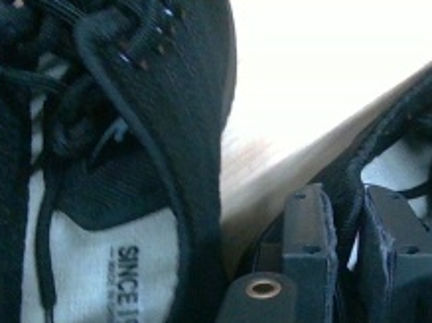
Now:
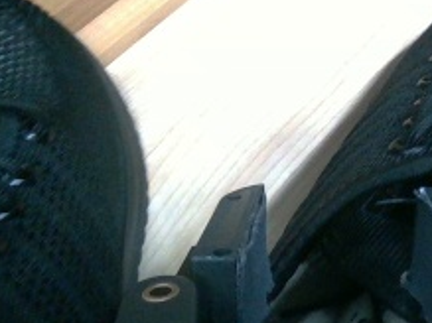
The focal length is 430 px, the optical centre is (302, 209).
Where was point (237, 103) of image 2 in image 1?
[325, 37]
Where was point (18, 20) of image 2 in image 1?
out of view
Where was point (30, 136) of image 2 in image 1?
out of view
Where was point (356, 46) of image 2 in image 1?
out of view
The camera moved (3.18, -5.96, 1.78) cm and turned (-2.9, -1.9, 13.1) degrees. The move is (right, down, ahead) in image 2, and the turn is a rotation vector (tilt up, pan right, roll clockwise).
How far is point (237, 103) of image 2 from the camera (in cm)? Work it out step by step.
Same point in image 1: (325, 37)
Lens distortion: small
Corrected for the turn = (325, 37) rotated by (2.9, 1.9, -13.1) degrees = (297, 9)
Parallax in y = 9 - 103 = -94 px
Pixels from centre = 9 - 209 = -200 px
Depth = (focal length * move down - pixels from centre * move ahead) / parallax = (430 * (-5.96) - (-200) * 1.78) / (-94) = (-2562.8 - (-356)) / (-94) = -2206.8 / (-94) = 23.5 cm
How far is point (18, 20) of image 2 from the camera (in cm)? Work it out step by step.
Same point in image 1: out of view, so can't triangulate
Depth: about 17.8 cm
